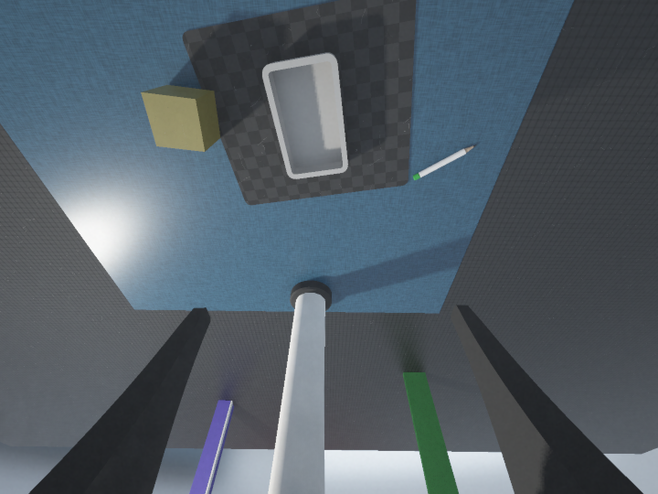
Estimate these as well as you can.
- what depth is the tray at <308, 114> at
Options: 0.345 metres | 0.537 metres
- 0.345 metres
- Is the cube at <182, 117> in front of the pen at <442, 163>, as seen from the camera?
Options: Yes | No
- Yes
- Please determine whether the surface at <531, 65> is closer to the camera than the surface at <586, 306>.
Options: Yes | No
- Yes
- Estimate the camera's range to the surface at <59, 214>.
Options: 1.310 metres | 0.890 metres | 1.928 metres | 0.605 metres
- 1.310 metres
- Depth reading at the surface at <617, 267>?
Options: 3.243 metres | 1.502 metres
- 1.502 metres
- Which of the surface at <237, 370> and the surface at <254, 205> is at the front, depth-wise?
Options: the surface at <237, 370> | the surface at <254, 205>
- the surface at <254, 205>
- What's the depth of the surface at <40, 211> in this frame?
Options: 1.301 metres | 2.043 metres
- 1.301 metres
